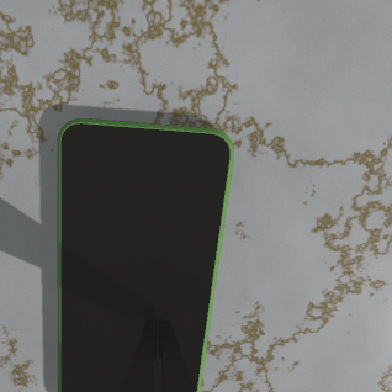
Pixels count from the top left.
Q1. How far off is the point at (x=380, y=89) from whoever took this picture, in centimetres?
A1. 17.2

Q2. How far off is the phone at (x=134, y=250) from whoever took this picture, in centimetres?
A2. 16.9

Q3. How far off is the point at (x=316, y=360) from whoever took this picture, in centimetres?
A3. 19.6

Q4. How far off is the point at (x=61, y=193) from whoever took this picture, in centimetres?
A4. 16.2

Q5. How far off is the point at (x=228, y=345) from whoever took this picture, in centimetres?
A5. 19.1

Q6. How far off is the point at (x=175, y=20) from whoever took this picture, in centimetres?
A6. 16.1

